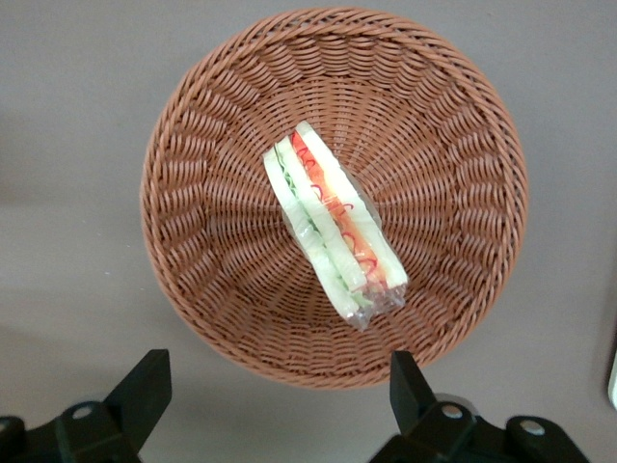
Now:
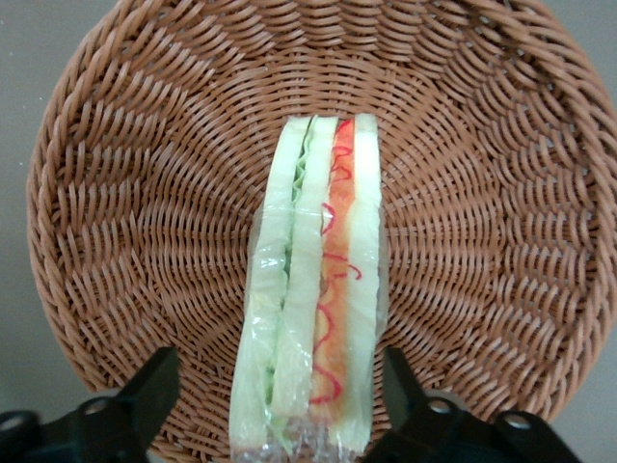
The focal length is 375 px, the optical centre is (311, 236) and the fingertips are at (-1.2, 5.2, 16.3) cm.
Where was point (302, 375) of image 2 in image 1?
[355, 268]
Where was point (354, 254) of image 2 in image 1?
[342, 198]
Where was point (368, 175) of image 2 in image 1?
[323, 155]
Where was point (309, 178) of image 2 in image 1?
[295, 178]
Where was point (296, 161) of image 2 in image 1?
[283, 175]
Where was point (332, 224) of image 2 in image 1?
[321, 192]
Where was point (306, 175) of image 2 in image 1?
[292, 178]
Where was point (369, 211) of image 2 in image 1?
[335, 172]
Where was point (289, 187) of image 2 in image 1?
[289, 190]
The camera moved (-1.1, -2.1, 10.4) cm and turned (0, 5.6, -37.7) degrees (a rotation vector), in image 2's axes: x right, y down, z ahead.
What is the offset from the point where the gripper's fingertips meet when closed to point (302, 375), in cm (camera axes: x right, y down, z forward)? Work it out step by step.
In image 1: (355, 268)
Lens distortion: small
With the camera's turn undone = (355, 268) rotated by (0, -5.6, 37.7) degrees = (292, 276)
Parallax in y = 276 − 375 = -99 px
Pixels from centre = 276 − 236 = 40 px
Depth = (focal length × move down − pixels from centre × move ahead) / parallax = (375 × (-2.1) − 40 × 10.4) / (-99) = (-787.5 − 416) / (-99) = -1203.5 / (-99) = 12.2 cm
Right of the camera = (x − centre x) × depth / focal length = (302 − 311) × 12.2 / 375 = -0.3 cm
Down from the camera = (y − centre y) × depth / focal length = (375 − 236) × 12.2 / 375 = 4.5 cm
From the fingertips = (right, down, depth) − fingertips = (-0.3, 4.5, 12.2) − (-1.2, 5.2, 16.3) = (0.9, -0.7, -4.1) cm
Between the fingers? maybe
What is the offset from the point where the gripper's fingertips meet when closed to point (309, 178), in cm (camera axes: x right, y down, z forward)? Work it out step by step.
In image 1: (295, 178)
Lens distortion: small, but the parallax is too slight for a reliable depth
Estimated depth ≈ 16.1 cm
Right of the camera = (x − centre x) × depth / focal length = (309 − 311) × 16.1 / 375 = -0.1 cm
Down from the camera = (y − centre y) × depth / focal length = (178 − 236) × 16.1 / 375 = -2.5 cm
From the fingertips = (right, down, depth) − fingertips = (-0.1, -2.5, 16.1) − (-1.2, 5.2, 16.3) = (1.1, -7.7, -0.2) cm
Between the fingers? no
